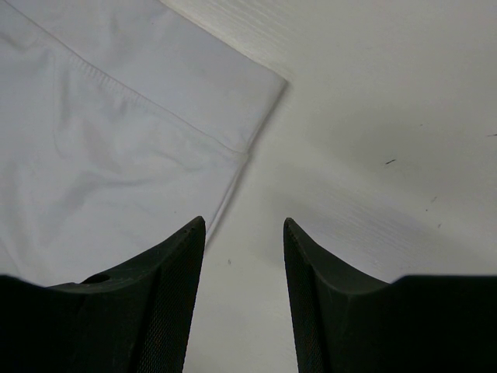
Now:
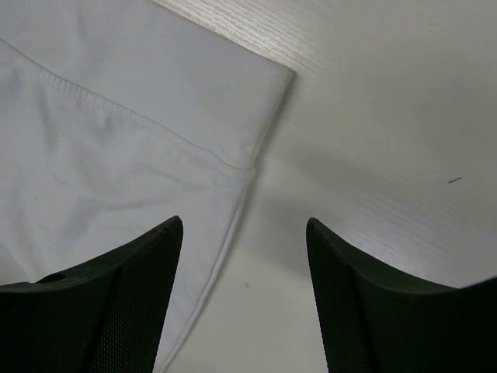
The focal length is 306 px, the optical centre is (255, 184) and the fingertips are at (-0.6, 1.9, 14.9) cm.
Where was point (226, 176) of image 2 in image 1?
[225, 157]
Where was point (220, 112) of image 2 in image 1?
[225, 105]
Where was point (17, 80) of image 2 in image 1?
[45, 59]
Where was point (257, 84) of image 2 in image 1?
[256, 87]
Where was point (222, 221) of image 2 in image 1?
[216, 197]
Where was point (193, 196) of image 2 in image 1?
[192, 176]
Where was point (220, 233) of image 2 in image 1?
[213, 210]
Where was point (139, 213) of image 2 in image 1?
[137, 191]
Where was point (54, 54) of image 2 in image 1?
[85, 42]
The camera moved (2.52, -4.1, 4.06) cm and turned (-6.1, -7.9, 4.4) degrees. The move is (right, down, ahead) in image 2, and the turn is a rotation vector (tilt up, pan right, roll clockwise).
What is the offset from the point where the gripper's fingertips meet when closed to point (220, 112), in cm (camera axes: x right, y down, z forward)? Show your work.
Same point in image 1: (225, 105)
Lens distortion: small
Corrected for the turn = (225, 105) rotated by (6.1, 7.9, -4.4) degrees = (260, 71)
Disparity in y = 71 - 112 = -41 px
Pixels from centre = 71 - 184 = -113 px
Depth = (focal length * move down - pixels from centre * move ahead) / disparity = (306 * (-4.1) - (-113) * 4.06) / (-41) = (-1254.6 - (-458.78)) / (-41) = -795.82 / (-41) = 19.4 cm
Right of the camera = (x - centre x) * depth / focal length = (220 - 255) * 19.4 / 306 = -2.2 cm
Down from the camera = (y - centre y) * depth / focal length = (112 - 184) * 19.4 / 306 = -4.6 cm
Offset = (right, down, depth) - fingertips = (-2.2, -4.6, 19.4) - (-0.6, 1.9, 14.9) = (-1.6, -6.5, 4.5) cm
Between the fingers? no
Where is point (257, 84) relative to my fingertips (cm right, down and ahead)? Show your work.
Same point in image 1: (256, 87)
Lens distortion: small
Corrected for the turn = (256, 87) rotated by (6.1, 7.9, -4.4) degrees = (290, 47)
Disparity in y = 47 - 84 = -37 px
Pixels from centre = 47 - 184 = -137 px
Depth = (focal length * move down - pixels from centre * move ahead) / disparity = (306 * (-4.1) - (-137) * 4.06) / (-37) = (-1254.6 - (-556.22)) / (-37) = -698.38 / (-37) = 18.9 cm
Right of the camera = (x - centre x) * depth / focal length = (257 - 255) * 18.9 / 306 = 0.1 cm
Down from the camera = (y - centre y) * depth / focal length = (84 - 184) * 18.9 / 306 = -6.2 cm
Offset = (right, down, depth) - fingertips = (0.1, -6.2, 18.9) - (-0.6, 1.9, 14.9) = (0.7, -8.1, 4.0) cm
Between the fingers? no
